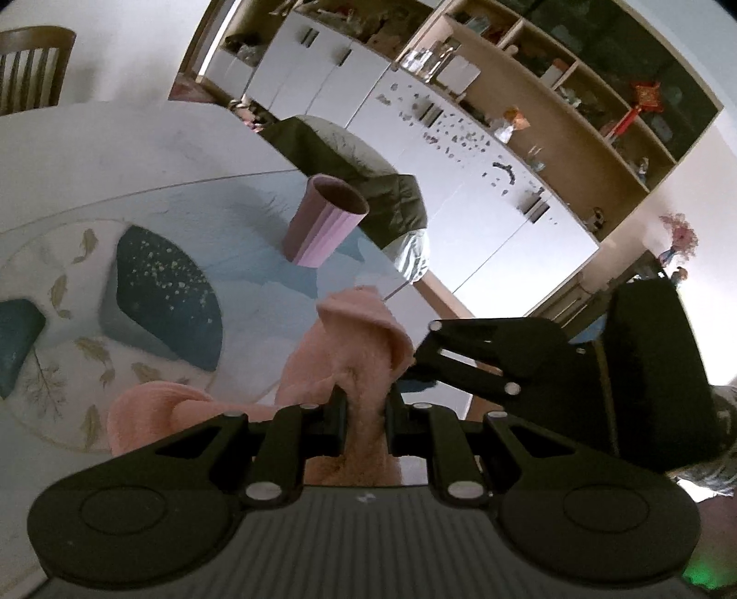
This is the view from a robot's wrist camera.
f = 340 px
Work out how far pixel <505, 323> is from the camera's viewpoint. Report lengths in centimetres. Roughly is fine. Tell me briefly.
The distance between the lens and pixel <505, 323> is 19cm.
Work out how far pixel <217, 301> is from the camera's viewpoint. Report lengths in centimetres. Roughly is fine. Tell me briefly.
The distance between the lens and pixel <217, 301> is 33cm.
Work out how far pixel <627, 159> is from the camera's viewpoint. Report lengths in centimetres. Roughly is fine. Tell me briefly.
The distance between the lens and pixel <627, 159> is 149cm.
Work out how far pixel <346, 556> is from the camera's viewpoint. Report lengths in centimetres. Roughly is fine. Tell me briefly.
The distance between the lens and pixel <346, 556> is 4cm.
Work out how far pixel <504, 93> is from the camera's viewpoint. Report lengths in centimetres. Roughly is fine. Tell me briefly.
The distance between the lens and pixel <504, 93> is 174cm.
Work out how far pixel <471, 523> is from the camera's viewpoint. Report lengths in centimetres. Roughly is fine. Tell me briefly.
The distance between the lens and pixel <471, 523> is 5cm.
